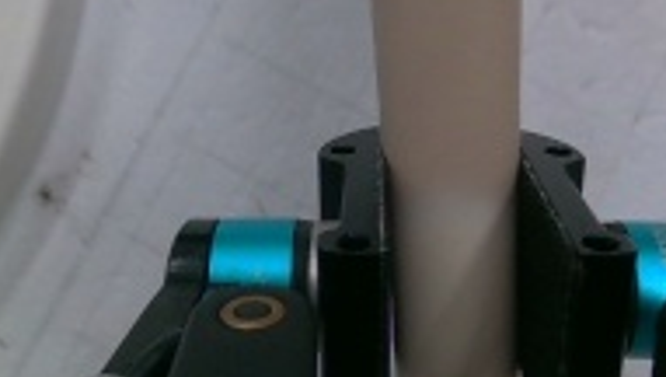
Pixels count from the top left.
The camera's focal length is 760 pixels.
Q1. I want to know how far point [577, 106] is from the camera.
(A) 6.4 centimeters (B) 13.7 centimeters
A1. B

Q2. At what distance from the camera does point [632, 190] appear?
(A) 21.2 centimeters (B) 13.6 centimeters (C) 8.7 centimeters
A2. B

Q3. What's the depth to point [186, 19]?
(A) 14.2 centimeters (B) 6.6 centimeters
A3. A

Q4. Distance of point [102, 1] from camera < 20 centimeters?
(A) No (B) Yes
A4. B

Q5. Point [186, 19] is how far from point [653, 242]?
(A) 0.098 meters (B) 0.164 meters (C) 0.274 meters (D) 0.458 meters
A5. A

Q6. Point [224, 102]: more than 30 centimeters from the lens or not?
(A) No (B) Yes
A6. A

